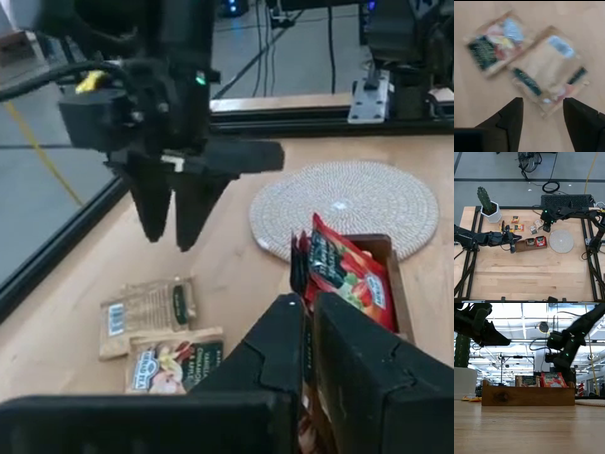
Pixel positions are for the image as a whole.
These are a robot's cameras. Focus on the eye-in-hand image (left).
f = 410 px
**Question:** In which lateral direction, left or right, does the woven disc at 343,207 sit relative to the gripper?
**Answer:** right

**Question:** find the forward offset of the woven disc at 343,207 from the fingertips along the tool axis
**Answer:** 32.7 centimeters

